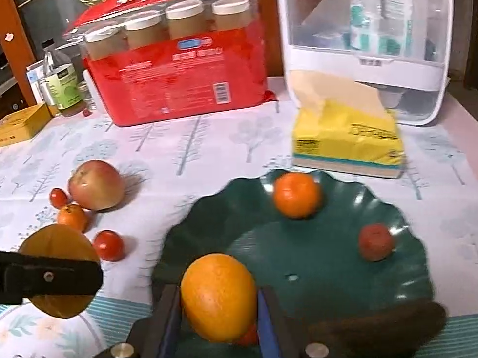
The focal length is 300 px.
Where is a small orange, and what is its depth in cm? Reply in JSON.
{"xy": [218, 304], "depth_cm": 10.3}
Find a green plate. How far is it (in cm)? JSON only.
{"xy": [403, 285], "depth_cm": 21.4}
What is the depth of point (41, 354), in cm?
23.7
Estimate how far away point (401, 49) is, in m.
0.306
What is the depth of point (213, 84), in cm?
44.3
